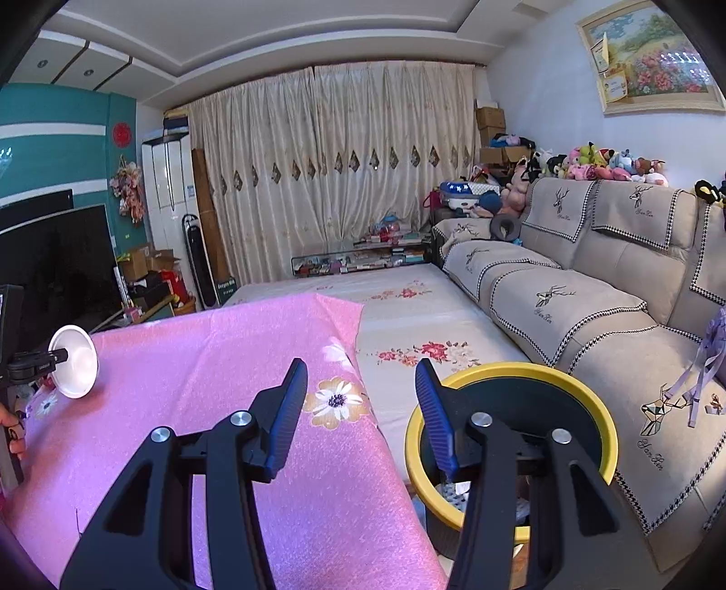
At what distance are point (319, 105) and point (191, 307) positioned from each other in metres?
2.24

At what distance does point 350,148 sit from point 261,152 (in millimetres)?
894

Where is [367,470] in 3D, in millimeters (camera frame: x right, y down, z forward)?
(5, 124, 172)

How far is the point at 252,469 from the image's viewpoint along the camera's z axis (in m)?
0.06

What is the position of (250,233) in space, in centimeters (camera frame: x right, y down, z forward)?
(-112.2, -65.3, 264.6)

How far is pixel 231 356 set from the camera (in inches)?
12.85

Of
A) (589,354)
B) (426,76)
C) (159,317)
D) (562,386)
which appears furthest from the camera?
(426,76)

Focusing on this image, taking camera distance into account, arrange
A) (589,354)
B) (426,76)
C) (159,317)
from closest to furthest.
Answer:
1. (589,354)
2. (159,317)
3. (426,76)

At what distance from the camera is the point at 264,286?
2.47 metres

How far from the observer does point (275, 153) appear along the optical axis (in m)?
2.41

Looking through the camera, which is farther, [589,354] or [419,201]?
[419,201]

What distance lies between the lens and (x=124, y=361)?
0.32m

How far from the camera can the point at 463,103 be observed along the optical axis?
2.19m

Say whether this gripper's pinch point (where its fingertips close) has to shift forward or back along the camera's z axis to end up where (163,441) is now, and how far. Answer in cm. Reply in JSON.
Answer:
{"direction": "back", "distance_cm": 7.2}

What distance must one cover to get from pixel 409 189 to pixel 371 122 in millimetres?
774

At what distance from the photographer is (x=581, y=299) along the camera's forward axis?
31.22 inches

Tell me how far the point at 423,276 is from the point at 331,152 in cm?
149.5

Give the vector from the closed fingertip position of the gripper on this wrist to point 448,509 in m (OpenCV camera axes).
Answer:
(0.068, 0.130, 0.034)

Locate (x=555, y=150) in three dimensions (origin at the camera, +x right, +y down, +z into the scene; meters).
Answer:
(1.478, -1.108, 1.516)

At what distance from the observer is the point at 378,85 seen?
2149 mm

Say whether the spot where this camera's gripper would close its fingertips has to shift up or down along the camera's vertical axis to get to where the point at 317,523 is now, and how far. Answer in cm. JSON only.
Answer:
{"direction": "down", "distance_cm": 10.7}

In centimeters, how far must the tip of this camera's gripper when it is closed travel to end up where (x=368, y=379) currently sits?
97.1

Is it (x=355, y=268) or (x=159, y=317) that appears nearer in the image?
(x=159, y=317)

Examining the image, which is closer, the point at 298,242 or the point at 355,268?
the point at 355,268

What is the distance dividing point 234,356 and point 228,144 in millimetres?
2826

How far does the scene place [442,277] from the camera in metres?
2.06

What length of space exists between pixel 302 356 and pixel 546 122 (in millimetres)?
2419
